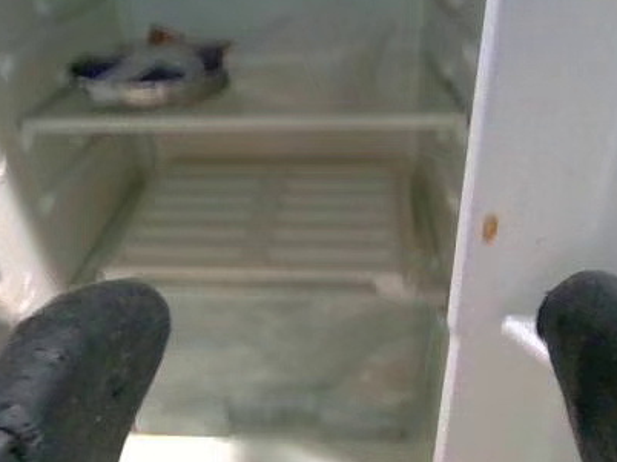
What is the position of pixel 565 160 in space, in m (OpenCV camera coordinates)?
(0.122, -0.033, 0.294)

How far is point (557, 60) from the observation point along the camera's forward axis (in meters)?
0.265

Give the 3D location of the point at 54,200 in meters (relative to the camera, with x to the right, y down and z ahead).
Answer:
(-0.237, -0.028, 0.568)

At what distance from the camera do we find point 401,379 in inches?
25.86

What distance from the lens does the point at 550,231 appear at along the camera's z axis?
0.314 metres

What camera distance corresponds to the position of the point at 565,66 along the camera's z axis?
0.266m

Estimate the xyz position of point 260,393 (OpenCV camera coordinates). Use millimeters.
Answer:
(-55, 183, 679)

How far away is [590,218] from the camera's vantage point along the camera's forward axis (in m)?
0.312

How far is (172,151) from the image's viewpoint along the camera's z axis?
2.614ft

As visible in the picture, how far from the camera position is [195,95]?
1.725 feet

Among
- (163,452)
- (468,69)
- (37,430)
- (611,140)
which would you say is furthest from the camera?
(163,452)

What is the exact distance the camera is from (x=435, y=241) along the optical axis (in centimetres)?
62.2

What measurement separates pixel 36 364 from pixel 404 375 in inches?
24.38

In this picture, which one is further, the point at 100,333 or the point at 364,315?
the point at 364,315

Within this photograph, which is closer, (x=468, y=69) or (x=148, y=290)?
(x=148, y=290)

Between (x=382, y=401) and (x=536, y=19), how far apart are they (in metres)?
0.506

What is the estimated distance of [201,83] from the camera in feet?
1.720

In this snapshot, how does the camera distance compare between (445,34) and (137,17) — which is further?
(137,17)

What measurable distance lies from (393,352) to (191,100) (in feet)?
1.053

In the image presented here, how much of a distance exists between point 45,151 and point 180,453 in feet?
1.208

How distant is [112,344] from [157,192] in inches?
26.78

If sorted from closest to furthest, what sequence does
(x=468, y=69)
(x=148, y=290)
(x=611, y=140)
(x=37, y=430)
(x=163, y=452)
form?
1. (x=37, y=430)
2. (x=148, y=290)
3. (x=611, y=140)
4. (x=468, y=69)
5. (x=163, y=452)
